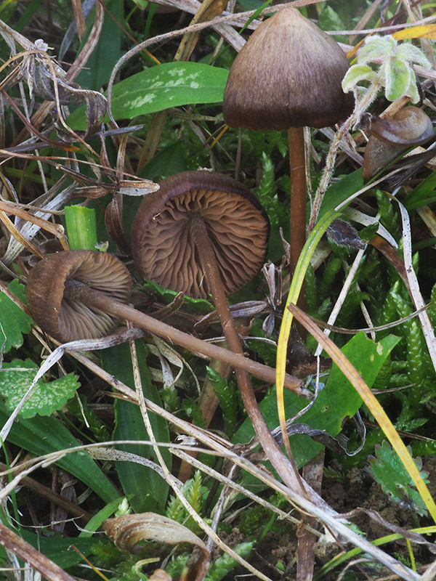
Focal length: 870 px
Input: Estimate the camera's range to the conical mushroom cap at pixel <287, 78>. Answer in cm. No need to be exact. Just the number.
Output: 13
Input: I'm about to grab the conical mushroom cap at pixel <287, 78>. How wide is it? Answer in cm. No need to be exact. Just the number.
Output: 2
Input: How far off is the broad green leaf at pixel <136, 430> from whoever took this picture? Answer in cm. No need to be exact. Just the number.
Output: 15
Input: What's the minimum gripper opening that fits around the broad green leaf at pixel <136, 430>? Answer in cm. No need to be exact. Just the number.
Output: 1
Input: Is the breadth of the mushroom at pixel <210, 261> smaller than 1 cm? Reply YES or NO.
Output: NO
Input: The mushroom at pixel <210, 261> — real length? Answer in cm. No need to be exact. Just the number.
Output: 6
